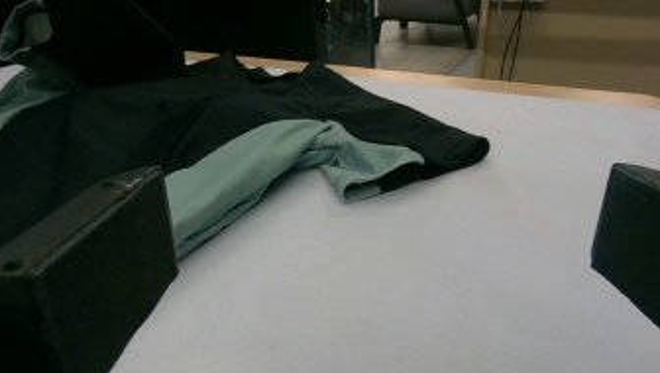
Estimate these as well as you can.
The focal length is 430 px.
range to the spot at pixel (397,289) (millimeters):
198
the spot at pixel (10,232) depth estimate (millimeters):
246
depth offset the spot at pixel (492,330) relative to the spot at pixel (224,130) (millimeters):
-121
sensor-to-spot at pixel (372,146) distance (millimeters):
288
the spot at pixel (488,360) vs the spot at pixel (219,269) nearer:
spot at pixel (488,360)
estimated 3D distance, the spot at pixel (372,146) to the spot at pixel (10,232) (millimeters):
217
